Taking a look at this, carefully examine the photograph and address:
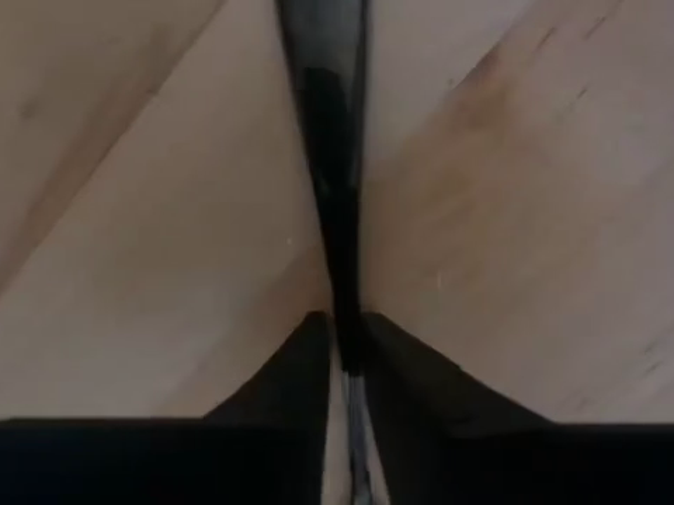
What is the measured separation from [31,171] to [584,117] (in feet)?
0.396

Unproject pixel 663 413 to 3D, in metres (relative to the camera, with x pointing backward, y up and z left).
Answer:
(-0.127, -0.044, -0.089)

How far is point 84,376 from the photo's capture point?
10.9cm

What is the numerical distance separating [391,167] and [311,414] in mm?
58

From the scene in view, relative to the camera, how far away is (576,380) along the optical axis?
4.80 inches

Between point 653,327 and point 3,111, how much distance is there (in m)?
0.160

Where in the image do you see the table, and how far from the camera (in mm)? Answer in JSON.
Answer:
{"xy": [70, 211], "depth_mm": 97}

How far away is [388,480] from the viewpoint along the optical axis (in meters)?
0.082

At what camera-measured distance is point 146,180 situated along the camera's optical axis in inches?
3.80

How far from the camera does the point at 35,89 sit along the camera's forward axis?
8.9 centimetres

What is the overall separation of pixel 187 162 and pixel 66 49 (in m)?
0.032

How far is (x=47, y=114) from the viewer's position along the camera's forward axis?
9.1 centimetres

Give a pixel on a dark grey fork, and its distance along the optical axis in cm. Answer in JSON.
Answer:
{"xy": [332, 155], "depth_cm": 9.8}

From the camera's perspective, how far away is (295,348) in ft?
0.266

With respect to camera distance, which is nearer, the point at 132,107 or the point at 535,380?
the point at 132,107

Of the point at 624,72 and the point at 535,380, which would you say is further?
the point at 535,380

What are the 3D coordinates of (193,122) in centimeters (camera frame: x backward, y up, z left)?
(-9.4, 2.7, 3.0)

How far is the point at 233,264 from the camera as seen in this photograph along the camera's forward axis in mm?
103
